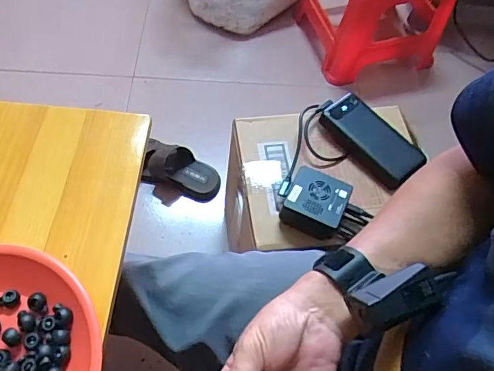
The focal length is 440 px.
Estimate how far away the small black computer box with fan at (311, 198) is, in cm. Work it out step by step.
Endpoints: (327, 175), (303, 233)
True size ≈ 8.9 cm
Size in pixels = √((327 − 303)² + (233 − 175)²) = 63 px
Depth = focal length × true size ÷ size in pixels = 440 × 8.9 ÷ 63 = 62.2 cm
